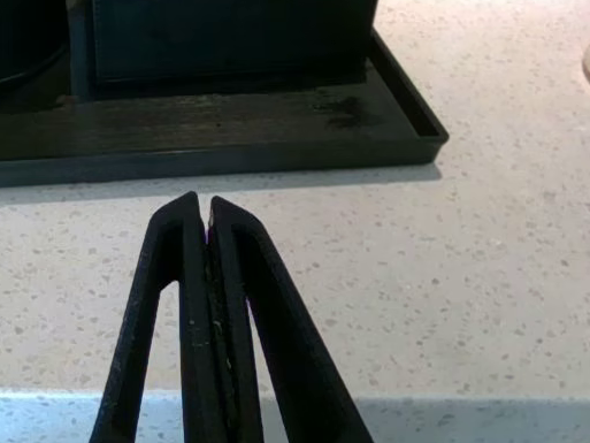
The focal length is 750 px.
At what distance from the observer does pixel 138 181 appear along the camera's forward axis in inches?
14.95

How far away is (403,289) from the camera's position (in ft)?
1.139

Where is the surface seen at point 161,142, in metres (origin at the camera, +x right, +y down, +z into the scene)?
(-0.072, -0.043, 0.402)

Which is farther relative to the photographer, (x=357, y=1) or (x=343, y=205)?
(x=357, y=1)

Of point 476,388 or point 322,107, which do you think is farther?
point 322,107

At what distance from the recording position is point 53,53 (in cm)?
44.7

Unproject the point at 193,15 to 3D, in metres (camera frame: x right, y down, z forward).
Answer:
(-0.058, -0.116, 0.427)

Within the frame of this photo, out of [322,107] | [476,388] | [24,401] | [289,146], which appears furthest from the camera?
[322,107]

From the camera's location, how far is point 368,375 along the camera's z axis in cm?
30.8

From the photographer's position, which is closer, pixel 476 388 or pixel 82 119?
pixel 476 388

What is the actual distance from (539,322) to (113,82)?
26.4 cm

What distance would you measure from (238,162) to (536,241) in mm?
146

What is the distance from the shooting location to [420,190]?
404 mm

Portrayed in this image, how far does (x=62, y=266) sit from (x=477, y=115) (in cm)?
25.8

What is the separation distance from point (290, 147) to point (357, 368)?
0.128m

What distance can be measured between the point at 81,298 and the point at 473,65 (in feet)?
1.003

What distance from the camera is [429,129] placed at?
0.423m

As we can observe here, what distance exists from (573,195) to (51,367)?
0.276 m

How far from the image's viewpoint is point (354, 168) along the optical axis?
40.9cm

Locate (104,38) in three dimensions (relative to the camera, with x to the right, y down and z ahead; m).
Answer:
(-0.108, -0.104, 0.418)

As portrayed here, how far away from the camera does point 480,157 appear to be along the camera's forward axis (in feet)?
1.413

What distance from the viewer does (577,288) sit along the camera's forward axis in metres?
0.361

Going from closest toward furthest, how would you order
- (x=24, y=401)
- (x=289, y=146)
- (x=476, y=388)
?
1. (x=24, y=401)
2. (x=476, y=388)
3. (x=289, y=146)
